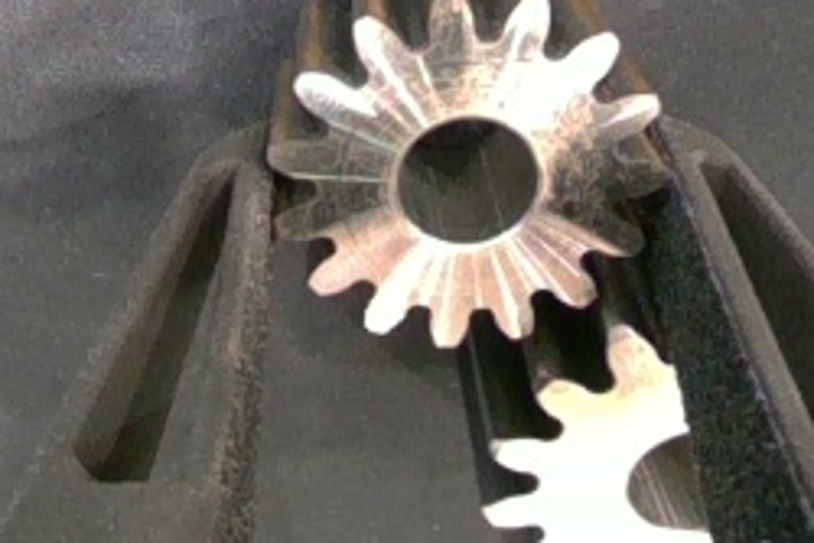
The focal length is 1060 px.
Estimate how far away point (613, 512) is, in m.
0.125
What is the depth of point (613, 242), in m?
0.111
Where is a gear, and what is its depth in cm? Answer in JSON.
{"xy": [477, 118], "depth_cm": 10.6}
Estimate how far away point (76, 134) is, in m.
0.135
